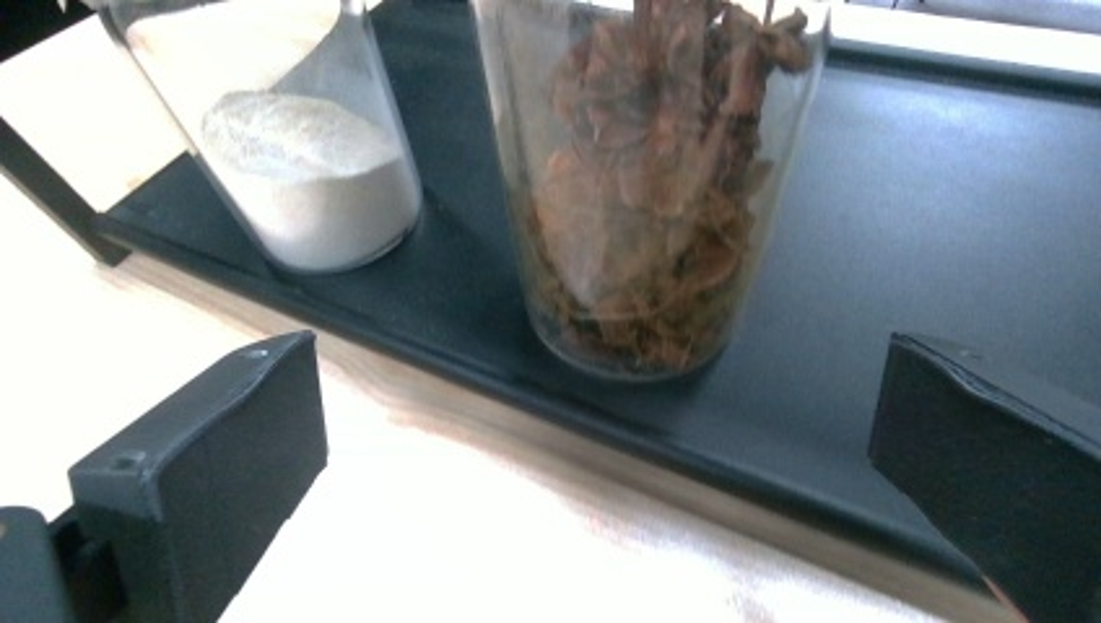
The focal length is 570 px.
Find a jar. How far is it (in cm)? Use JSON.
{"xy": [260, 68], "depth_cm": 13.4}
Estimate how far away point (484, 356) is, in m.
0.158
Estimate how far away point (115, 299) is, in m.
0.198
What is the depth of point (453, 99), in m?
0.239
